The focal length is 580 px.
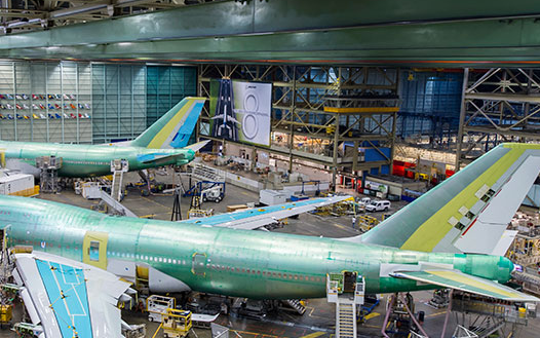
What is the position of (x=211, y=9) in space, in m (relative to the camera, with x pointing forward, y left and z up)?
(14.88, 1.49, 3.99)

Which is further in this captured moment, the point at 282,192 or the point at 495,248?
the point at 282,192

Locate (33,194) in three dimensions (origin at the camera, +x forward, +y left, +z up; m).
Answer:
(53.11, 22.39, -2.42)

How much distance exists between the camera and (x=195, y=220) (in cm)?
3652

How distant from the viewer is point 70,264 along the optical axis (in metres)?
29.3

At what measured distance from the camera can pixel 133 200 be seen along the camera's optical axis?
5795cm

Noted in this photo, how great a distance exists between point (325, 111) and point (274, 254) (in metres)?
35.2

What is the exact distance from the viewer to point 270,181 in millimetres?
61435

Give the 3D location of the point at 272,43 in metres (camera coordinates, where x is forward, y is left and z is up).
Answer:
(18.38, -0.04, 3.86)

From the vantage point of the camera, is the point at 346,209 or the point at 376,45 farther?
the point at 346,209

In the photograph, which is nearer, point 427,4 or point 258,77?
point 427,4

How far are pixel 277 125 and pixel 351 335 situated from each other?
156ft

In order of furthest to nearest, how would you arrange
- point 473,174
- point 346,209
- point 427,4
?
1. point 346,209
2. point 473,174
3. point 427,4

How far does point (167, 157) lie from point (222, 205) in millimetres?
7437

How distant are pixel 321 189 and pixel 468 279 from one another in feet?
129

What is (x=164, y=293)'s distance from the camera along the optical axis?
1222 inches

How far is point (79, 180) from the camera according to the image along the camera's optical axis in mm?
63440

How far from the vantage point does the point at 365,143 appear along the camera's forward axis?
65.1m

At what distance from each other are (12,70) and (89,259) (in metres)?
55.6

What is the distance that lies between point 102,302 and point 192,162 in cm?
4728

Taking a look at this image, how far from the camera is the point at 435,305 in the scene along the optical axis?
35.0 metres

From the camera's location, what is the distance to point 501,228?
27483 mm

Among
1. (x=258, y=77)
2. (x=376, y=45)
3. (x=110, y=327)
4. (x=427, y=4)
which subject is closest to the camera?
(x=427, y=4)
